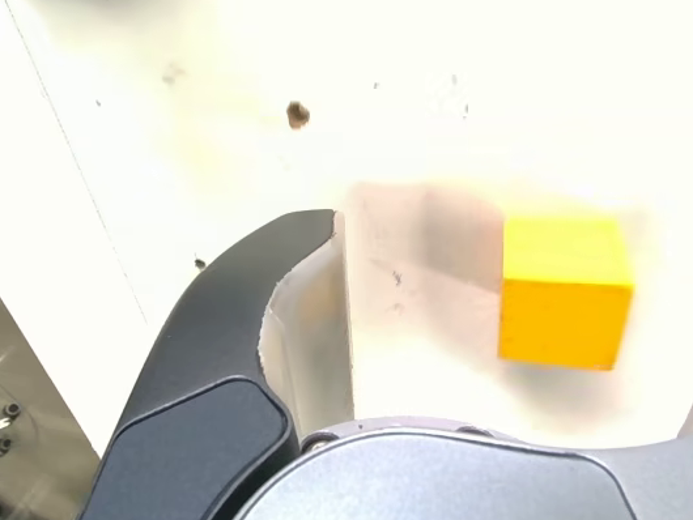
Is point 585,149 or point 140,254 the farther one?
point 140,254

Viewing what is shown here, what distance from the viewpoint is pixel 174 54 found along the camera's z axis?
198mm

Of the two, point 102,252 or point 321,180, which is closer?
point 321,180

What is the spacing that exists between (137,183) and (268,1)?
0.359 feet

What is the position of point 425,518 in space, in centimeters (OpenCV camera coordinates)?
(0.8, 2.7, 5.3)

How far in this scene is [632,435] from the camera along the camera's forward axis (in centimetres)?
25.1

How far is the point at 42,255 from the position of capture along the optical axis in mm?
289

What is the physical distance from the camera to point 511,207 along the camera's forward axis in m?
0.200

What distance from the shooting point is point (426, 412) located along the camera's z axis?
0.280 meters

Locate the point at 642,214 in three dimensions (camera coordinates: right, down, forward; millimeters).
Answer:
(109, -17, 188)

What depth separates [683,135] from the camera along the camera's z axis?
0.170 m

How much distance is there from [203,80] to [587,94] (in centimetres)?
14.2

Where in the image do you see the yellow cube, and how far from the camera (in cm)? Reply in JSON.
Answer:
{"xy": [565, 289], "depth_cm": 16.9}

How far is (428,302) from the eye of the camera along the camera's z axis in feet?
0.777

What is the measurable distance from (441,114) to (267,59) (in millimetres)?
68

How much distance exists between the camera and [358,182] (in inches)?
8.28

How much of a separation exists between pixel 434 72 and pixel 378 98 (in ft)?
0.073
